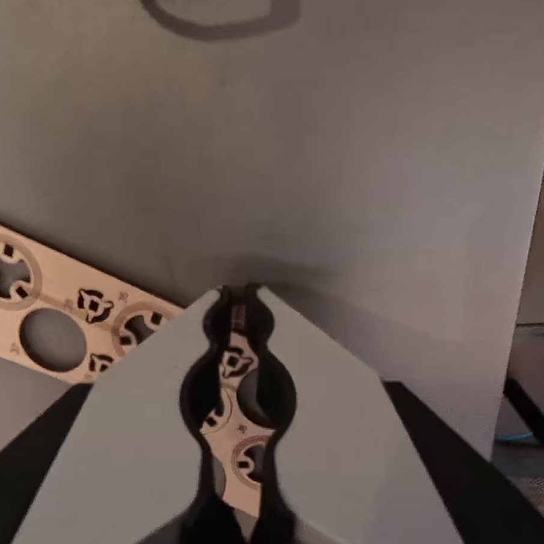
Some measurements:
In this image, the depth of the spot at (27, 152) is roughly 14.7 centimetres.
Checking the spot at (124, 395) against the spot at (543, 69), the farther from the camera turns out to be the spot at (543, 69).
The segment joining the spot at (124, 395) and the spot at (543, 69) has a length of 12.7 centimetres.
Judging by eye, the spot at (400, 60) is 13.4 centimetres from the camera.
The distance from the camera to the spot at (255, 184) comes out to 14.5 centimetres.
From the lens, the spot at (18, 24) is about 13.8 centimetres away.
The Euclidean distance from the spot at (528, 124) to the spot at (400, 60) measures 3.7 centimetres.
